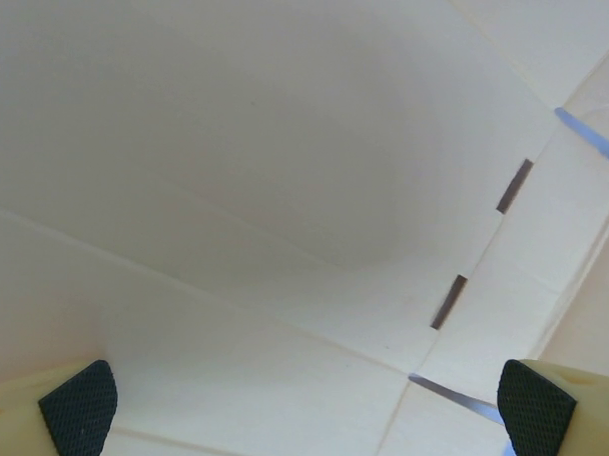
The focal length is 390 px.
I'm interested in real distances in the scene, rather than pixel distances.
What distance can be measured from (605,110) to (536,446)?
0.148 m

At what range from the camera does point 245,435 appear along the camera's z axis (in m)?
0.112

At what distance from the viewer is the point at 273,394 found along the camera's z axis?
11.4 centimetres

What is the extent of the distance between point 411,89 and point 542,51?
0.062 meters

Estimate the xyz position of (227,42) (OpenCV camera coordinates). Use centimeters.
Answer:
(-1.9, -4.7, 9.9)

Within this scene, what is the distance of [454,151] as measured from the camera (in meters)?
0.133

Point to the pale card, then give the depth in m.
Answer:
(287,192), 0.110 m

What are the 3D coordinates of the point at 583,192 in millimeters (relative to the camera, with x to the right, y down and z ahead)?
(116, -15, 163)

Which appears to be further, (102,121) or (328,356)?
(328,356)

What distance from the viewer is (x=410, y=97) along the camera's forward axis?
0.403 ft

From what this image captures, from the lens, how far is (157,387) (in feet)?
0.330

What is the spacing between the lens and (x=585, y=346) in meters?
0.176

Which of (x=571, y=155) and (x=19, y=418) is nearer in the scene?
(x=19, y=418)

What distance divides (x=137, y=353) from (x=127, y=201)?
1.50 inches

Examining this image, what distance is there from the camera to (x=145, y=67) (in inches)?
3.61

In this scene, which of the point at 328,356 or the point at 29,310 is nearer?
the point at 29,310

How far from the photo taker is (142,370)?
0.323 ft

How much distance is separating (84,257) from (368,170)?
8.0 centimetres
